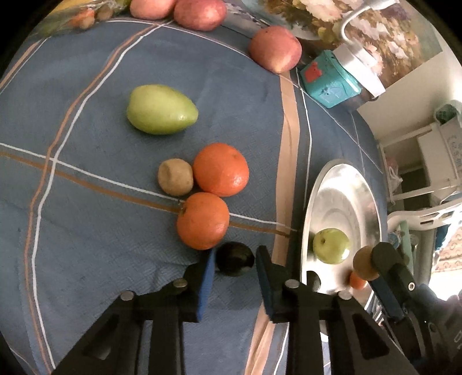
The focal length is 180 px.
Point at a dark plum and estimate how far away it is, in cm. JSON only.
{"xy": [234, 258], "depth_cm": 11.5}
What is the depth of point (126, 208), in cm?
10.5
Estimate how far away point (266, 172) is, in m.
0.16
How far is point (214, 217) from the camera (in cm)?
10.3
